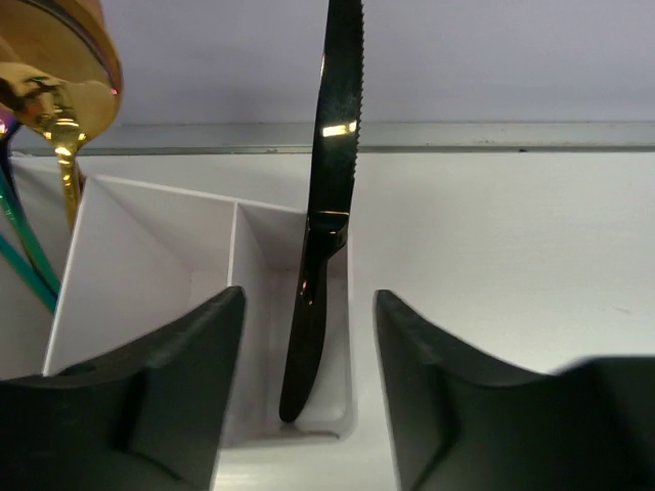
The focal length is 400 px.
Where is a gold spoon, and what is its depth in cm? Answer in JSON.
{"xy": [61, 92], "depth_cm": 10.8}
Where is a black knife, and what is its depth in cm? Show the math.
Location: (325, 235)
Edges: (308, 209), (349, 214)
Size in pixels = √((349 - 308)² + (214 - 209)²) = 41 px
Actual size ≈ 1.7 cm
Depth = focal length × actual size / size in pixels = 400 × 1.7 / 41 = 16.6 cm
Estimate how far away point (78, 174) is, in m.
0.14
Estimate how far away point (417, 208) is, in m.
0.26
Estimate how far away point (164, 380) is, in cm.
7.9
